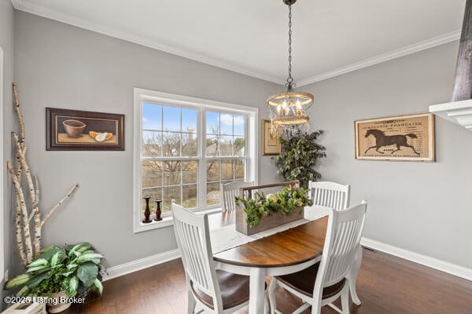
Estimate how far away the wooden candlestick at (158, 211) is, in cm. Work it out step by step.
Endpoints: (158, 199), (158, 221)
Physical span: about 28.6 cm
Span in the image = 221 - 199 = 22 px
Focal length: about 220 px
Distance from the camera = focal length * physical span / span in the image = 220 * 28.6 / 22 = 286.0 cm
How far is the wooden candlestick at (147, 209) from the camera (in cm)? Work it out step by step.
Endpoints: (147, 195), (147, 223)
Physical span: about 34.8 cm
Span in the image = 223 - 195 = 28 px
Distance from the camera = focal length * physical span / span in the image = 220 * 34.8 / 28 = 273.4 cm
